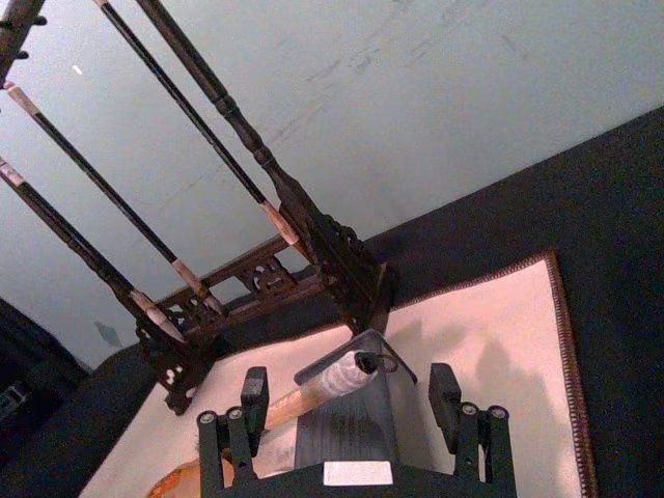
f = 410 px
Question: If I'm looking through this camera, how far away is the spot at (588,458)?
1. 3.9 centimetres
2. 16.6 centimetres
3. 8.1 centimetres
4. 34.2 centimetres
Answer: 2.

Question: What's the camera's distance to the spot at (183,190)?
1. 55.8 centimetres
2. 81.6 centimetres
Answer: 1.

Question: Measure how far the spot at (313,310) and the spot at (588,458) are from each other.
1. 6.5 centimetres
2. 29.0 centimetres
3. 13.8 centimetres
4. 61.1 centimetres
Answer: 2.

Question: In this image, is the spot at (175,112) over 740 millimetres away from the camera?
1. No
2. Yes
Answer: 1.

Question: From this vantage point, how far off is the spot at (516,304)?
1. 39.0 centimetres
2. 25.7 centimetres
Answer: 2.

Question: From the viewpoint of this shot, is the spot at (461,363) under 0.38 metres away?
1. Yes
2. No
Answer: 1.

